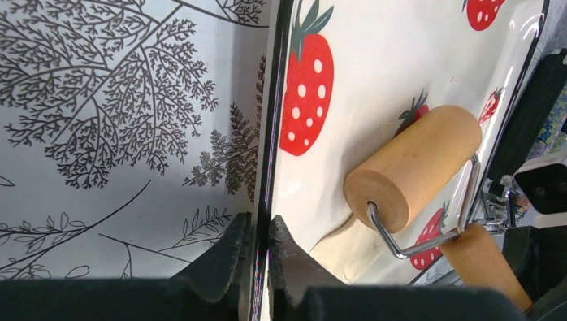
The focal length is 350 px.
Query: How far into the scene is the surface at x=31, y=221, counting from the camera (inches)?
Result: 3.5 in
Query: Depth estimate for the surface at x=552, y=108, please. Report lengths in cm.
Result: 45.4 cm
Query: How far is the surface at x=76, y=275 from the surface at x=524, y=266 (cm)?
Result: 28.2 cm
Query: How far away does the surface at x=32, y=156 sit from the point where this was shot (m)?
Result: 0.084 m
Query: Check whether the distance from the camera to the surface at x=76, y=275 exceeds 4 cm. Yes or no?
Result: yes
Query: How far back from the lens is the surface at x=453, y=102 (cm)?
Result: 27.1 cm
